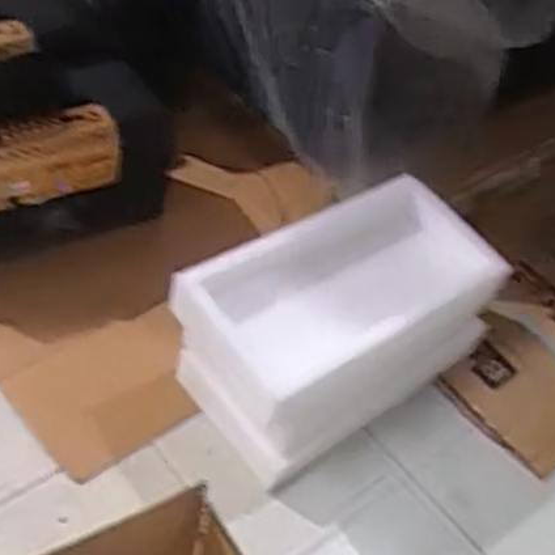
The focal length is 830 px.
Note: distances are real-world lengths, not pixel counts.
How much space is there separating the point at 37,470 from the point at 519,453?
3.134ft

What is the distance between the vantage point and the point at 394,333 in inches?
56.20

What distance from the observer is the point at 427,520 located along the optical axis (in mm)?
1593

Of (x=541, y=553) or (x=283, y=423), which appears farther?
(x=541, y=553)

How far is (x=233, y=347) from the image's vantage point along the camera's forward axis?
1.454 metres

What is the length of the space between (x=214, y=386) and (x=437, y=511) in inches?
19.54

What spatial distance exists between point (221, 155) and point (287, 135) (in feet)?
0.556

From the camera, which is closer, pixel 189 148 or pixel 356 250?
pixel 356 250

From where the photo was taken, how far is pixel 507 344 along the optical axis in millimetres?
1876

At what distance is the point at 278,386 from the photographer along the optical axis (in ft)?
4.556

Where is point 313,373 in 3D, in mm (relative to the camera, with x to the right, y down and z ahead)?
(60, 160, 1387)

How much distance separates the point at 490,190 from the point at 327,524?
976 mm

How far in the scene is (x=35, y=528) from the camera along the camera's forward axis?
1455mm

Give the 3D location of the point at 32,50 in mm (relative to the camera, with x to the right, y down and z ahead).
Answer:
(-506, -468, 1714)

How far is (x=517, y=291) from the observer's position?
6.590 feet

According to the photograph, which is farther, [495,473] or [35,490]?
[495,473]

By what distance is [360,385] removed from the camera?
59.89 inches

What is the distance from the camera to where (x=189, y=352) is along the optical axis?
1608 mm

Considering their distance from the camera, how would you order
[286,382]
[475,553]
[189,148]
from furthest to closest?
1. [189,148]
2. [475,553]
3. [286,382]

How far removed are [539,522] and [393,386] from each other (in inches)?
15.46

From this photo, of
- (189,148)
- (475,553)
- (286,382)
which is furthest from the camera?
(189,148)

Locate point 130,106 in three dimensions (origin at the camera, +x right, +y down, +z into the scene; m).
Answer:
(-0.299, -0.348, 1.691)

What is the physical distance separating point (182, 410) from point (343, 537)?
38.4 cm
